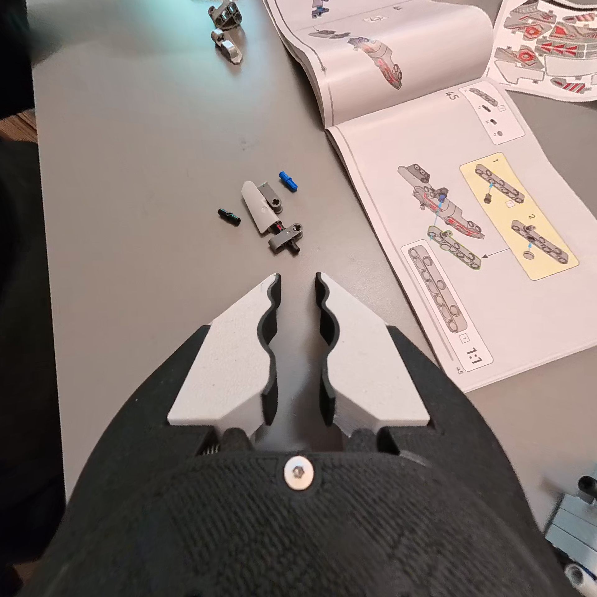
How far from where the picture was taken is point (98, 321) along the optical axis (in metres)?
0.156

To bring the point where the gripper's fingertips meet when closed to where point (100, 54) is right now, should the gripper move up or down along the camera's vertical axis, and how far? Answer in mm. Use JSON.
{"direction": "up", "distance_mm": 206}

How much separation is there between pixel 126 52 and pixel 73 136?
9.8cm

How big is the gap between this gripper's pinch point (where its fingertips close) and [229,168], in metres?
0.100

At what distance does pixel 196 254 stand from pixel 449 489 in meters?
0.165

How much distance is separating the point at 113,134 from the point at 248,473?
26.2 cm

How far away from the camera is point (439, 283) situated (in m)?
0.149

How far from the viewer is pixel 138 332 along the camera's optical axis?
15.3 centimetres

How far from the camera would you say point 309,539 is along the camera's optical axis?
1.64 inches

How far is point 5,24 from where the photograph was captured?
0.721ft

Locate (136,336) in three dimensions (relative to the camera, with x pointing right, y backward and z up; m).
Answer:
(-0.098, -0.152, -0.023)

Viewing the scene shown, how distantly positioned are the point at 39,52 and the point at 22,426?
12.74 inches

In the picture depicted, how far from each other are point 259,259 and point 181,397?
10.7cm

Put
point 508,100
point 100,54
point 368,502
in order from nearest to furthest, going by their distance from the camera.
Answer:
point 368,502 < point 508,100 < point 100,54

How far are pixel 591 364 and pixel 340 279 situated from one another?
13.9 cm

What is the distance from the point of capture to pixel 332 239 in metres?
0.163

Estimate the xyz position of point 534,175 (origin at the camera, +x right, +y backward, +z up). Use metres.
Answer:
(0.155, -0.164, 0.081)

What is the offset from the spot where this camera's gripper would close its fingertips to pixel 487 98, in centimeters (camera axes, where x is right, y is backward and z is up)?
(13.5, -2.6, 12.8)

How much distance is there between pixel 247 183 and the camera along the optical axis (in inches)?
6.70

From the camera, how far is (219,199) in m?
0.176

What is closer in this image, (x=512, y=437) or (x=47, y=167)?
(x=512, y=437)

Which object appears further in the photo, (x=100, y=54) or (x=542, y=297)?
(x=100, y=54)

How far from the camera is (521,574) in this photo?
0.126 feet

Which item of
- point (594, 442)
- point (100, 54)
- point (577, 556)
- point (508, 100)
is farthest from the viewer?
point (100, 54)

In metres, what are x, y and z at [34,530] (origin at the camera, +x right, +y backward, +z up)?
(-0.193, -0.183, -0.170)

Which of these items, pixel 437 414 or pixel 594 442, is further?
pixel 594 442

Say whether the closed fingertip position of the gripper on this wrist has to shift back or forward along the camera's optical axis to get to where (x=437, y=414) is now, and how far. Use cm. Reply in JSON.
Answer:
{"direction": "back", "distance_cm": 8.8}
